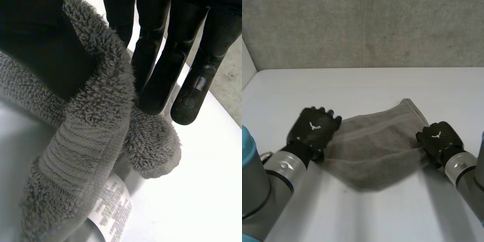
Q1. How far is the point at x=10, y=212 from me, looking through this camera?
A1. 4.7 in or so.

Q2. Checking: how far is the white care label seen at x=112, y=209 from my camera right now?
A2. I'd say 5.9 in.

Q3. How far from the point at x=20, y=159 is the point at x=40, y=144?
A3. I get 0.7 in.

Q4. Tell me the distance from the camera to the point at x=112, y=216.
A4. Roughly 5.8 in.

Q5. How far from the white care label seen at x=112, y=209 is the point at x=7, y=68?
A5. 5.0 in or so.

Q6. I'd like the distance from the camera to the point at x=24, y=155.
A6. Around 5.5 in.

Q7. camera to the point at x=40, y=144 distance pls
A7. 6.0 in, roughly.

Q8. What's the distance between the point at x=10, y=212 and the point at x=18, y=142?
A8. It's about 1.8 in.

